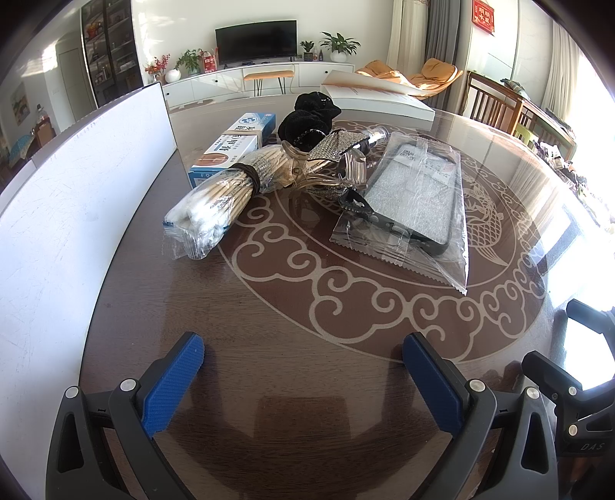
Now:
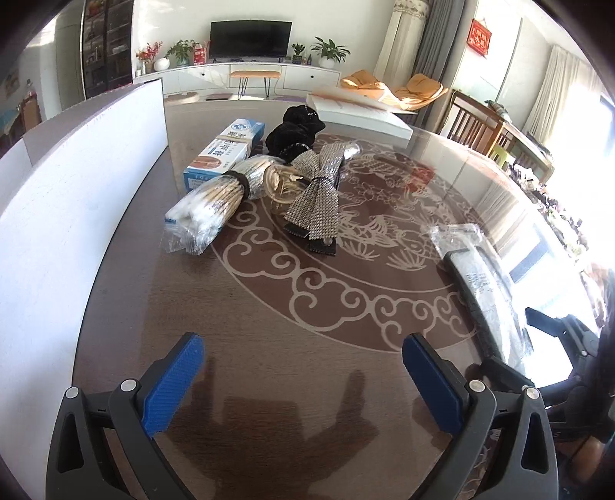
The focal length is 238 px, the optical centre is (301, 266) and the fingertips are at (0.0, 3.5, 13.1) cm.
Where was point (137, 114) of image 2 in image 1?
[136, 119]
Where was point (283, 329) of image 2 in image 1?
[301, 343]
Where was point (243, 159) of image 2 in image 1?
[252, 151]
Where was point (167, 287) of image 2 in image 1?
[171, 298]
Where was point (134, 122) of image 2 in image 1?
[130, 128]
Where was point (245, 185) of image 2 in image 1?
[254, 177]
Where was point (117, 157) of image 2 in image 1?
[117, 165]
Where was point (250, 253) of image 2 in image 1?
[262, 253]
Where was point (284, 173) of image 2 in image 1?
[299, 162]
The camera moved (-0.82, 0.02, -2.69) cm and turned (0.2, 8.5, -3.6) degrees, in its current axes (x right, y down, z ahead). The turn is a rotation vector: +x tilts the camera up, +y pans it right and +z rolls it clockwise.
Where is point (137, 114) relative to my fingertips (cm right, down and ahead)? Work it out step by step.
Same point in image 1: (136, 119)
Lens distortion: large, but it mostly cancels out here
With the camera's turn undone = (136, 119) rotated by (-0.2, -8.5, 3.6) degrees = (89, 90)
Parallax in x = 89 - 137 = -48 px
Pixels from centre = 89 - 301 = -212 px
Depth = (focal length × move right - pixels from centre × move ahead) / parallax = (238 × (-0.82) - (-212) × (-2.69)) / (-48) = (-195.16 - 570.28) / (-48) = -765.44 / (-48) = 15.9 cm
Right of the camera ≈ -16.5 cm
Down from the camera ≈ -15.3 cm
From the fingertips = (right, down, depth) - fingertips = (-16.5, -15.3, 15.9) - (0.0, 3.5, 13.1) = (-16.5, -18.8, 2.8) cm
If I closed now, would that point be between the fingertips? no
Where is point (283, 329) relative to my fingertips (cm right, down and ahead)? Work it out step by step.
Same point in image 1: (301, 343)
Lens distortion: small
With the camera's turn undone = (301, 343) rotated by (-0.2, -8.5, 3.6) degrees = (260, 344)
Parallax in x = 260 - 283 = -23 px
Pixels from centre = 260 - 301 = -41 px
Depth = (focal length × move right - pixels from centre × move ahead) / parallax = (238 × (-0.82) - (-41) × (-2.69)) / (-23) = (-195.16 - 110.29) / (-23) = -305.45 / (-23) = 13.3 cm
Right of the camera = (x - centre x) × depth / focal length = (283 - 301) × 13.3 / 238 = -1.0 cm
Down from the camera = (y - centre y) × depth / focal length = (329 - 266) × 13.3 / 238 = 3.5 cm
From the fingertips = (right, down, depth) - fingertips = (-1.0, 3.5, 13.3) - (0.0, 3.5, 13.1) = (-1.0, 0.0, 0.2) cm
If I closed now, would that point be between the fingertips? yes
